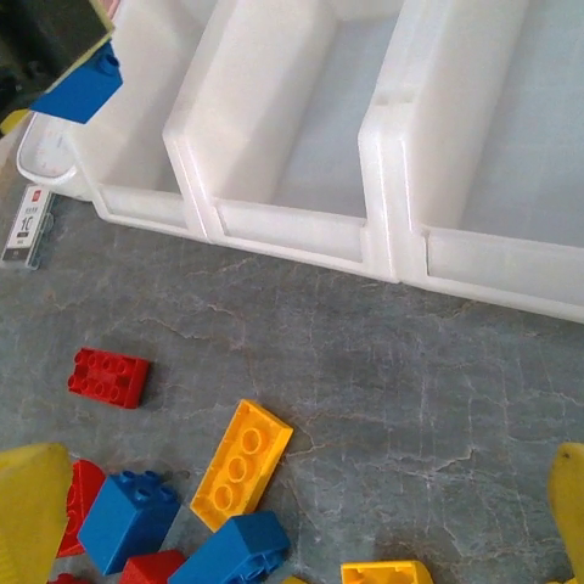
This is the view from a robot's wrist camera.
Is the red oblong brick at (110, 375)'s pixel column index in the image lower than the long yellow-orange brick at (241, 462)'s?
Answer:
yes
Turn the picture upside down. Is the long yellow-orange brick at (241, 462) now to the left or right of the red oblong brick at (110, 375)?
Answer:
left
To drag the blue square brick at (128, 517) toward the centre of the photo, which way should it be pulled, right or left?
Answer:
right
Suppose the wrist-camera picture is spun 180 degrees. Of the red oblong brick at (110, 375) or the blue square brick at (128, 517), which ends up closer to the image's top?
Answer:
the blue square brick
